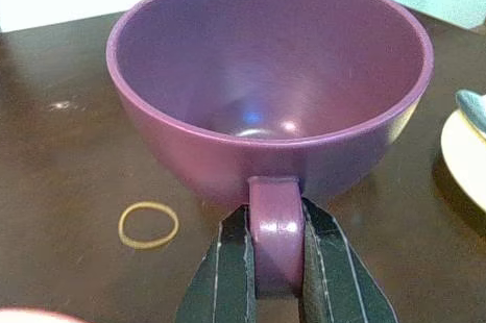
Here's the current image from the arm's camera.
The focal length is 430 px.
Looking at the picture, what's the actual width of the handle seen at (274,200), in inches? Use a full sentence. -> Measured across, the handle seen at (274,200) comes to 0.4 in.
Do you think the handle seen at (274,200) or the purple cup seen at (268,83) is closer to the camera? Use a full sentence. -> Of the handle seen at (274,200) and the purple cup seen at (268,83), the shallower in depth is the handle.
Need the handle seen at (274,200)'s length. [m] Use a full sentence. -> Measured along its longest side, the handle seen at (274,200) is about 0.027 m.
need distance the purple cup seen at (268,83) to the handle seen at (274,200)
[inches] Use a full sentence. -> The handle seen at (274,200) lies at a distance from the purple cup seen at (268,83) of about 4.0 in.
